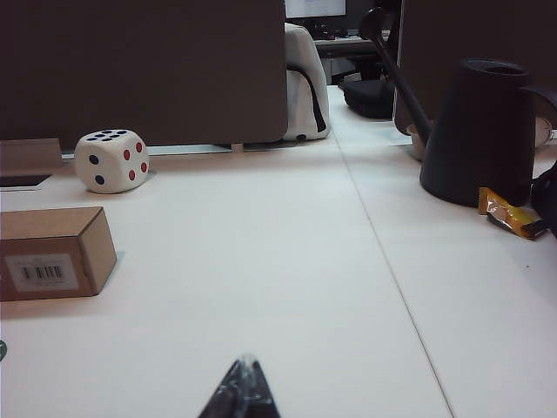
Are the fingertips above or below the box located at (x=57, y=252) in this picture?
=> below
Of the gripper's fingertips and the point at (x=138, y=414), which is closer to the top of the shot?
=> the gripper's fingertips
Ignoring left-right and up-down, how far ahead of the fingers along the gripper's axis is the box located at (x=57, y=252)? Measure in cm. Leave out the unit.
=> 22.4
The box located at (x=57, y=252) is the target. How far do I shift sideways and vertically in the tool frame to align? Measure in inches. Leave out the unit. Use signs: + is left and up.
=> [8.0, -5.7]
